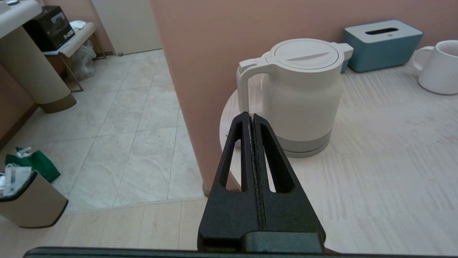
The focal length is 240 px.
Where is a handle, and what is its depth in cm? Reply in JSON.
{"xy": [428, 48], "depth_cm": 56.4}
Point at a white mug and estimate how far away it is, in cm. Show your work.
Position in the image: (438, 79)
Edges: (435, 46), (435, 92)
Span in pixels = 92 - 46 = 46 px
Actual span ≈ 10.6 cm
Distance from the camera = focal length · actual span / span in pixels = 240 · 10.6 / 46 = 55.3 cm
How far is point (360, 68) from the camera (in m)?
0.645
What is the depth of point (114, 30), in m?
2.385
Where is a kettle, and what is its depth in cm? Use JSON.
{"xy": [301, 66], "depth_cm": 35.6}
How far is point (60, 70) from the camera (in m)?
2.088
